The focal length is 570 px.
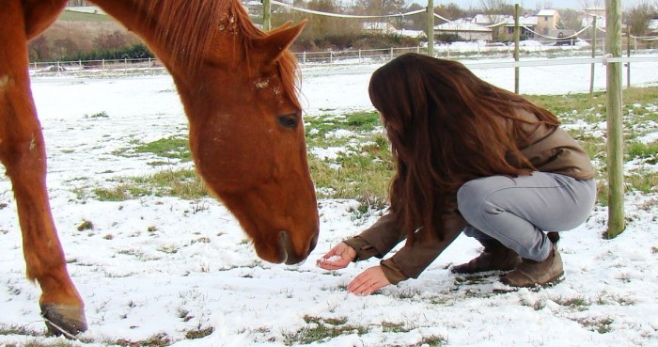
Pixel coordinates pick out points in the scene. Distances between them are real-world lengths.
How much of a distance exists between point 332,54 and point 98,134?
14.7 m

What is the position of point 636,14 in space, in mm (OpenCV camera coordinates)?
(13930, -7188, 25688)

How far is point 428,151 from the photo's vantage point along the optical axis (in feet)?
7.86

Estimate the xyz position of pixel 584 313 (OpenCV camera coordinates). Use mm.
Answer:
(960, 527, 2135)

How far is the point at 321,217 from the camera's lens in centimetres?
397

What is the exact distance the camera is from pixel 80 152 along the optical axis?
7.23 metres

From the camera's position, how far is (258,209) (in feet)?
7.26

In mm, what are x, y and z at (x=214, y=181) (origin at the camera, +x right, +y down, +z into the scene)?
(-450, 30, 2234)

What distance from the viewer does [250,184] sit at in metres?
2.19

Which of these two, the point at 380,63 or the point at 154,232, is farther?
the point at 380,63

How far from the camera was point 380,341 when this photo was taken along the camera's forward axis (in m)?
1.94

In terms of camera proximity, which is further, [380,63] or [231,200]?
[380,63]

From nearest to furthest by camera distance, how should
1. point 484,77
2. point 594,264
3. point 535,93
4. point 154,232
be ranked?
point 594,264 < point 154,232 < point 535,93 < point 484,77

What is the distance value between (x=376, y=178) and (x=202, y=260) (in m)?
2.02

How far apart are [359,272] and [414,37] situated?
19330mm

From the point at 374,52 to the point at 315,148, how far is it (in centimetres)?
1697

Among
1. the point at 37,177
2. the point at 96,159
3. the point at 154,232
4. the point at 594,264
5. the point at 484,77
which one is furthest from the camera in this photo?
the point at 484,77

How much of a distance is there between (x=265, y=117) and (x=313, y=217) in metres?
0.44

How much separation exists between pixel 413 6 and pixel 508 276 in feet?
46.1

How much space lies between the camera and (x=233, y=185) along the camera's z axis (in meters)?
2.21

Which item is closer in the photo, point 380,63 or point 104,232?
point 104,232

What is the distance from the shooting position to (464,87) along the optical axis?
2.37 meters

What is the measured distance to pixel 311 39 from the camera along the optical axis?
20.2 meters
